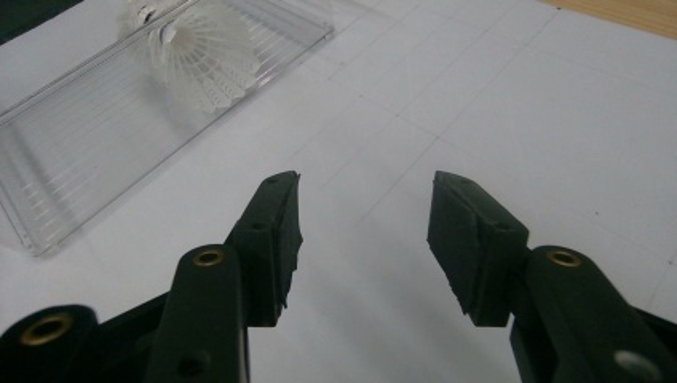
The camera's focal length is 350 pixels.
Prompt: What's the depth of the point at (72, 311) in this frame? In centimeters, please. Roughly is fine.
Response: About 6 cm.

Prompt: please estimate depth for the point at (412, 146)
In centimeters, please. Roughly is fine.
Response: About 21 cm.

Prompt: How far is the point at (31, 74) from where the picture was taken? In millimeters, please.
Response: About 303 mm.

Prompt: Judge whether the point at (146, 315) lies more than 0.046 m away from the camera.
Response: Yes.

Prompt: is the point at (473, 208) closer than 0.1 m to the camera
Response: Yes.

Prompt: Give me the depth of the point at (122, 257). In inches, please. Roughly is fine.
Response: About 8 in.

